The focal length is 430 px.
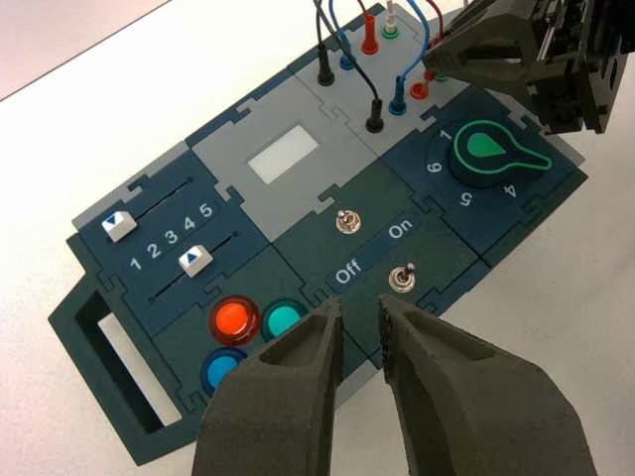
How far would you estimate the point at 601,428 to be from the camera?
0.982 ft

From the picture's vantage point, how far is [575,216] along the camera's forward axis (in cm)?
34.9

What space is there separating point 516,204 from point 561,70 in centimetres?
12.0

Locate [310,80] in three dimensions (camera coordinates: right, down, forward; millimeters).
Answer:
(-5, -127, 347)

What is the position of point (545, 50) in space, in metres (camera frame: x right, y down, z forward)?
(0.110, -0.091, 0.202)

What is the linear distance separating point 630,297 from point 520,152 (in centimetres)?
15.4

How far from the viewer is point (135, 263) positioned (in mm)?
311

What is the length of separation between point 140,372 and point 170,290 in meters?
0.07

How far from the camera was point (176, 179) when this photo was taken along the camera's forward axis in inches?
12.96

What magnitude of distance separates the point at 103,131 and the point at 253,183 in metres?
0.18

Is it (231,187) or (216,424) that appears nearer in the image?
(216,424)

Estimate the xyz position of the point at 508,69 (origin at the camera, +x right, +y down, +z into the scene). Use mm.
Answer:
(113, -100, 250)

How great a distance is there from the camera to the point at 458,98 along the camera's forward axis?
327mm

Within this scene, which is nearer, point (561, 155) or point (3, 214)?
point (561, 155)

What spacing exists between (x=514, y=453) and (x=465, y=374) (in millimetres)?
16

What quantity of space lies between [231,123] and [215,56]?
12.7 cm

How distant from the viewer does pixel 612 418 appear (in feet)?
0.99

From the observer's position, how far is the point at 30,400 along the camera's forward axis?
0.33 m

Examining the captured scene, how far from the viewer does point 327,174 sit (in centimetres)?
32.0

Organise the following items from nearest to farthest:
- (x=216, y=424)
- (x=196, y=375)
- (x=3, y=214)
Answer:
1. (x=216, y=424)
2. (x=196, y=375)
3. (x=3, y=214)

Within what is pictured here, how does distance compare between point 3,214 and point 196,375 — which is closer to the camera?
point 196,375

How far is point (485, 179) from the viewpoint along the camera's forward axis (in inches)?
11.69

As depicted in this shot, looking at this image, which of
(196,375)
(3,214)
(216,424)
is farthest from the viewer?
(3,214)
